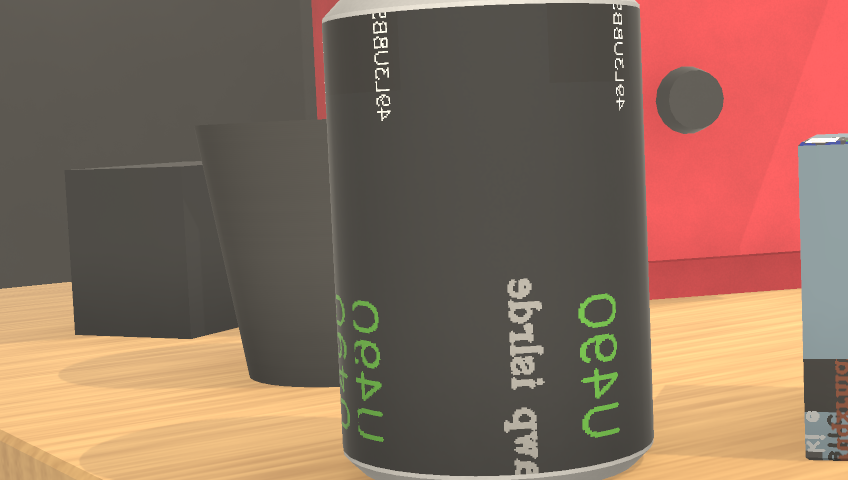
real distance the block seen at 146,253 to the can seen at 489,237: 303 mm
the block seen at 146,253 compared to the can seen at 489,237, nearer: the can
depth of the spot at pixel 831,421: 332 mm
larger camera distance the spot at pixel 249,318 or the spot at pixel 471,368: the spot at pixel 249,318
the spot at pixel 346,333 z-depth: 333 mm
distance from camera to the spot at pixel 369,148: 319 mm
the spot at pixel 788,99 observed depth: 632 mm
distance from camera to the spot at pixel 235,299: 474 mm
